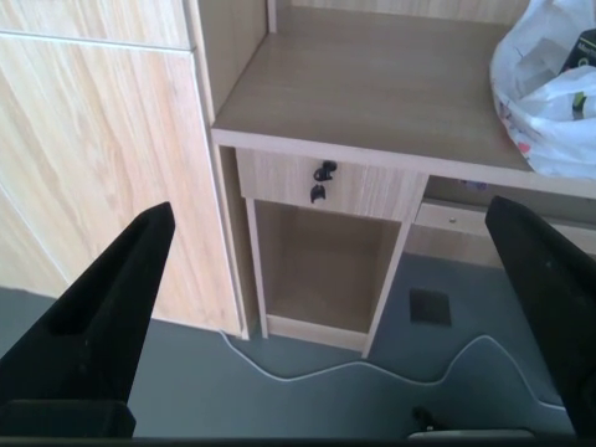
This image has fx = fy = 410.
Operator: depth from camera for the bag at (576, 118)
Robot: Roughly 0.479m
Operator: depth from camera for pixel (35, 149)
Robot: Roughly 0.639m
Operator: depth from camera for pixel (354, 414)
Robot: Roughly 0.923m
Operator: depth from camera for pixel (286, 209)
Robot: Roughly 0.960m
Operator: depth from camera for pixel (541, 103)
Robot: Roughly 0.465m
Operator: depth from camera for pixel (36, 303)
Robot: Roughly 1.051m
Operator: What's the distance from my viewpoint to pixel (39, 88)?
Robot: Roughly 0.554m
